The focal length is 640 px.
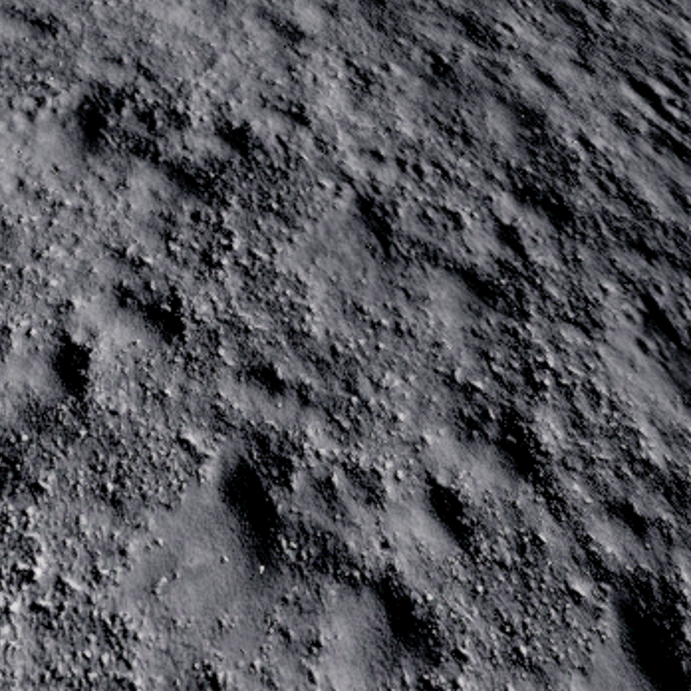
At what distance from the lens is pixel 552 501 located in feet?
22.0

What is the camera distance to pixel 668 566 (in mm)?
6525

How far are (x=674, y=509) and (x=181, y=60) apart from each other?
9.21m

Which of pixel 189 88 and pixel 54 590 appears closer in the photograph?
pixel 54 590

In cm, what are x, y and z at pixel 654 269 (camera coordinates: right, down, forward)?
(438, -109, 888)

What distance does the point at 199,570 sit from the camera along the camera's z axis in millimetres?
5780

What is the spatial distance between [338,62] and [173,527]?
7.97 m

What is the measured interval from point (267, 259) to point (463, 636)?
4713 millimetres

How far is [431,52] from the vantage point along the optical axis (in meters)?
11.1

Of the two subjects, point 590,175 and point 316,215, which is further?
point 590,175

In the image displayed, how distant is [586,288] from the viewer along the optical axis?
27.9 feet

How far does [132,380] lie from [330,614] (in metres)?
3.07

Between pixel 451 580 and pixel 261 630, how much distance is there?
1.84 metres

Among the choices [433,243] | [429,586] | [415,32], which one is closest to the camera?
[429,586]

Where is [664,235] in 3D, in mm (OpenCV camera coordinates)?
(4739, -1639, 9298)

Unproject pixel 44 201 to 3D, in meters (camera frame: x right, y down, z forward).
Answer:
(-3.63, -1.75, 7.75)

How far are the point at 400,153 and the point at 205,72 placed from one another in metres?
3.28

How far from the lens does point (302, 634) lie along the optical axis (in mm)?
5642

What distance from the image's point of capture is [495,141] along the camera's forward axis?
9959 mm

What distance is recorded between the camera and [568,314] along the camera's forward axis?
819 cm

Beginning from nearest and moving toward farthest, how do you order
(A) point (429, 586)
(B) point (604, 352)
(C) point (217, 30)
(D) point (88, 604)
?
(D) point (88, 604)
(A) point (429, 586)
(B) point (604, 352)
(C) point (217, 30)

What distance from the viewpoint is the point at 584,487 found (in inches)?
270

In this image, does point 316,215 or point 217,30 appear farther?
point 217,30
